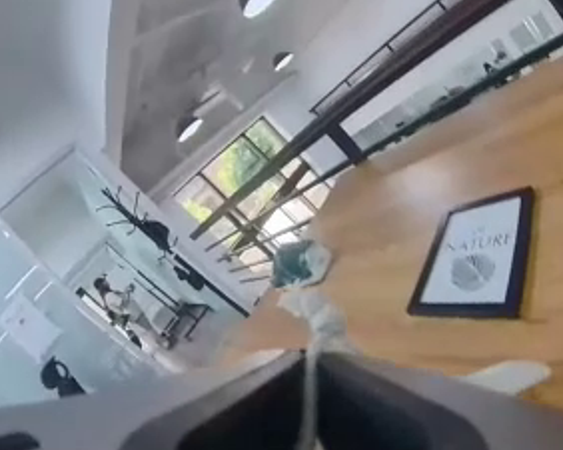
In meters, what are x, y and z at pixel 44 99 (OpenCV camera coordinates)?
(-2.317, -1.169, 2.417)

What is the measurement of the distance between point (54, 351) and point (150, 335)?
315.7 cm

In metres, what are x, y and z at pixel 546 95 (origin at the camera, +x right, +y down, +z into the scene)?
(0.524, -0.257, 0.438)

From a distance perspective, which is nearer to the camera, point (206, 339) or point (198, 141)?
point (206, 339)

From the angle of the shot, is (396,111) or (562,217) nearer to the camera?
(562,217)

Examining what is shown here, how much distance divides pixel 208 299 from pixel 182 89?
14.897ft

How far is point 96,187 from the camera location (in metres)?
2.765

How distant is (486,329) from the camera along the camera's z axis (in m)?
0.282

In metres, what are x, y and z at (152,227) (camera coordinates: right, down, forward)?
(-1.053, 0.022, 2.407)

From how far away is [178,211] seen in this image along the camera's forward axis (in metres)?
6.395

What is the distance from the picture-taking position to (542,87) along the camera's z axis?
18.34 inches

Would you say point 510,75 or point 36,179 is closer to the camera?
point 510,75

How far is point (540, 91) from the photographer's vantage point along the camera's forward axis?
462 millimetres

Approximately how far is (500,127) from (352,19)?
24.224ft

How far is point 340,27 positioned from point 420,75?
231.3 centimetres

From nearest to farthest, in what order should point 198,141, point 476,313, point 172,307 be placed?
point 476,313 < point 172,307 < point 198,141

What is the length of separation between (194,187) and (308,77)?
14.665 feet

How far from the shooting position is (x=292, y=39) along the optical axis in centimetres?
697.9

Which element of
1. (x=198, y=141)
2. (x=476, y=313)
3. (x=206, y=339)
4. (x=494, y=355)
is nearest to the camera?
(x=494, y=355)

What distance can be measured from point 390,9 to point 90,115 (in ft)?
20.983

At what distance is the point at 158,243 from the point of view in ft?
7.898

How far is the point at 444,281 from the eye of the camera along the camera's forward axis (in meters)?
0.370

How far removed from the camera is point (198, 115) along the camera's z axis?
5.475 meters
